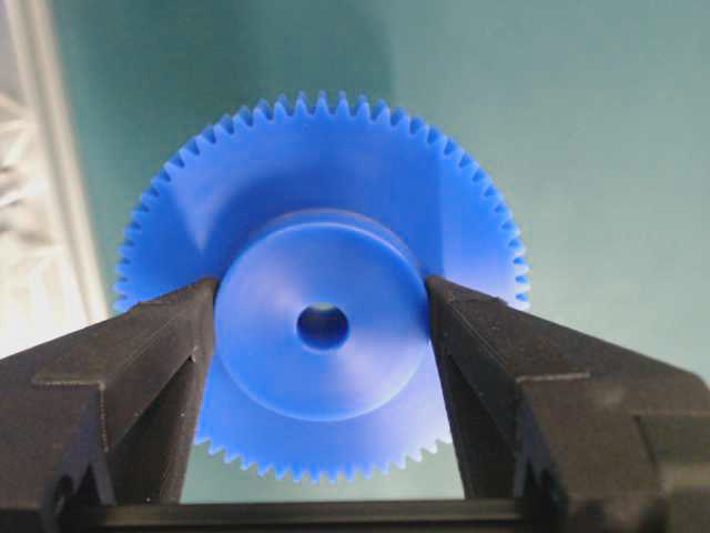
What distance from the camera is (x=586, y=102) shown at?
241mm

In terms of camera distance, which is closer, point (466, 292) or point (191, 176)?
point (466, 292)

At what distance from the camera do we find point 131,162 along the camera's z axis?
24.3 centimetres

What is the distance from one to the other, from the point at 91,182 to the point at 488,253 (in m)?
0.143

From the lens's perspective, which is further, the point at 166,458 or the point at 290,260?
the point at 290,260

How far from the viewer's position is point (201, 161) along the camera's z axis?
166 mm

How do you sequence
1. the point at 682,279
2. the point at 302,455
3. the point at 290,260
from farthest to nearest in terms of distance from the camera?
the point at 682,279 > the point at 302,455 > the point at 290,260

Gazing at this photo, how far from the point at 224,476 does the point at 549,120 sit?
185 mm

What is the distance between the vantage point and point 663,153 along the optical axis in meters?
0.247

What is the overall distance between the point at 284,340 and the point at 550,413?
0.084 meters

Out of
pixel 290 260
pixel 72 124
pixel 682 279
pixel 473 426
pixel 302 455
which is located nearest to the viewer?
pixel 473 426

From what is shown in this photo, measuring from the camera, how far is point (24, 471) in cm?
8.2

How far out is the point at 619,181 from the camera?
0.250 meters

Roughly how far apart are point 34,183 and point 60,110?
2.5cm

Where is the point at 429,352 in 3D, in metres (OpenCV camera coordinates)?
(0.021, 0.022, 0.170)

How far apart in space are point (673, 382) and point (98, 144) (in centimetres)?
20.2

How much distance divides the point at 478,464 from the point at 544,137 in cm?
14.6

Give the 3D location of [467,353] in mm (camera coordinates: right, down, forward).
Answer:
(23, 17, 128)

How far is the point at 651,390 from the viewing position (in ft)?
0.301

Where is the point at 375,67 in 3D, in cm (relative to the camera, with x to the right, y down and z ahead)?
(1.1, -6.5, 23.5)

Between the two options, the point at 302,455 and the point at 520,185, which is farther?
the point at 520,185

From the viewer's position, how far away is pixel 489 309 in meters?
0.132

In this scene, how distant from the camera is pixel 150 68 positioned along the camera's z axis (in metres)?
0.233
